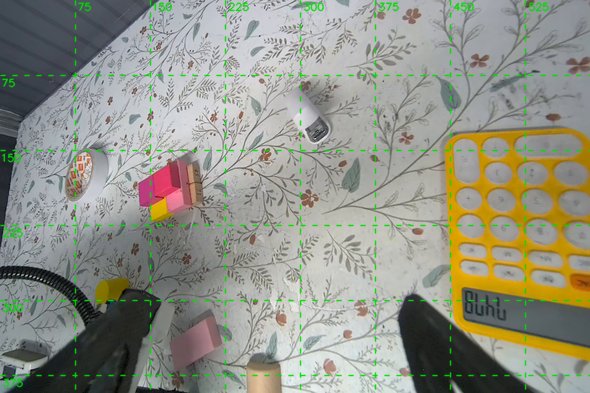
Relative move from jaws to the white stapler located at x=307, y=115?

right: 3.5 cm, then up: 0.9 cm, then forward: 18.1 cm

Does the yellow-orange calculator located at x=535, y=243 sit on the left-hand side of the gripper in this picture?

no

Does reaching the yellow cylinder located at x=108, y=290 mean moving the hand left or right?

left

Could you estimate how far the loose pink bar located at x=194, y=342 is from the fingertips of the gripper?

25.2 cm

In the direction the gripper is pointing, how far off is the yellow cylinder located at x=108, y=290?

18.0 cm

